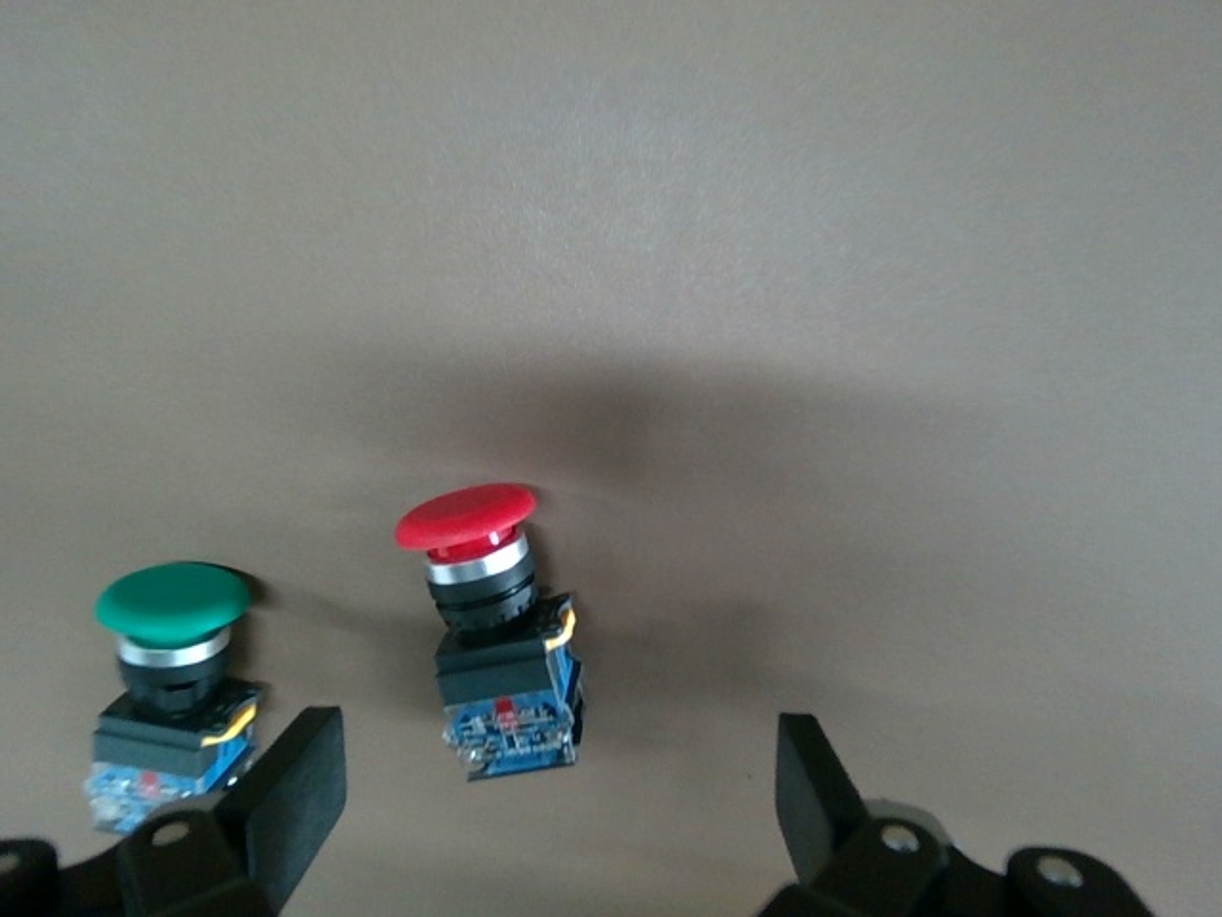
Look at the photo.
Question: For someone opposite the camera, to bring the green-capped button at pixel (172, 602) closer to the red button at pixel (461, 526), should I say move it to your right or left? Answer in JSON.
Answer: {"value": "left"}

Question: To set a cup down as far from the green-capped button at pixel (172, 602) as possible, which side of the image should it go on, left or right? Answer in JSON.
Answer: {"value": "right"}

